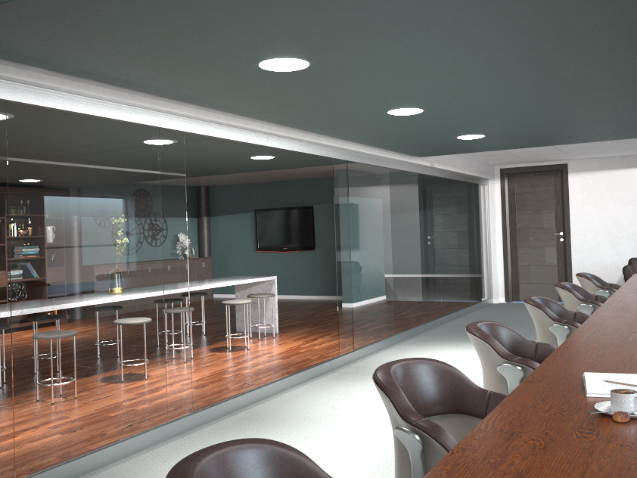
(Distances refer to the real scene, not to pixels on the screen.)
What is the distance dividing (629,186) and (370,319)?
533 centimetres

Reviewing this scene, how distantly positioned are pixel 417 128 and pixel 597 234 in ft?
18.6

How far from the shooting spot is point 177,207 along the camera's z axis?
4.22 metres

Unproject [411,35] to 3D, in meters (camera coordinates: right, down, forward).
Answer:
(0.40, -0.87, 2.83)

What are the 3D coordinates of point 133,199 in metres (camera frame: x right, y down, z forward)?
(-1.06, -0.23, 3.89)

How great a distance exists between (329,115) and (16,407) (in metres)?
2.69

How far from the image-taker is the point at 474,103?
4.44 metres

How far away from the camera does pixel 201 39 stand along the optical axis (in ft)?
9.22

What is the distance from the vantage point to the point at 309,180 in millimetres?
12365

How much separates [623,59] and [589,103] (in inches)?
48.5

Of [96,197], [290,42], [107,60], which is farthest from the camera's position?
[96,197]

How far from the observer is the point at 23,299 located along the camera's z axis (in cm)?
325

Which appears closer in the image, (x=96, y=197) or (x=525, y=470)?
(x=525, y=470)

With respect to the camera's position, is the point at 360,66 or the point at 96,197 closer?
the point at 360,66

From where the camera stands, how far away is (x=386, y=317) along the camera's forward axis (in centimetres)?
698

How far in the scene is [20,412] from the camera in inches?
127

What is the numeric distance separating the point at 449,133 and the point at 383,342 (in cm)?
229

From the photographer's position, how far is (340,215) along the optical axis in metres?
6.16

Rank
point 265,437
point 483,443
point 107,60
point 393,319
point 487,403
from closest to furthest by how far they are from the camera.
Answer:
point 483,443 → point 487,403 → point 107,60 → point 265,437 → point 393,319

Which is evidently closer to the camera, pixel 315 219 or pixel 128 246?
pixel 128 246

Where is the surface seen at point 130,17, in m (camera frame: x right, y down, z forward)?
(-0.70, -0.83, 2.51)

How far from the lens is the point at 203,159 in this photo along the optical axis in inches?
284

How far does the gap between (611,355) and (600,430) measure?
1.00 m
